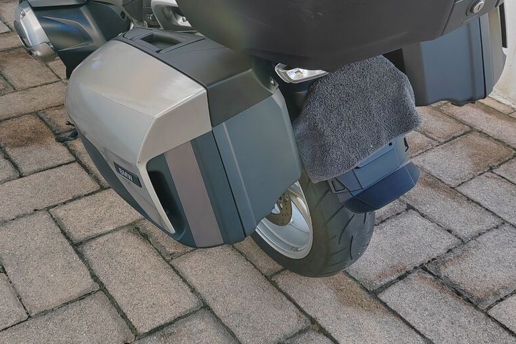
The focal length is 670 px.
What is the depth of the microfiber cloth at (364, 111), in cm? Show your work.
Endpoints: (296, 143), (412, 89)
Real size ≈ 25.6 cm
Size in the image = sqrt((412 - 296)^2 + (143 - 89)^2) = 128 px
Depth = focal length * real size / size in the image = 670 * 25.6 / 128 = 134.0 cm
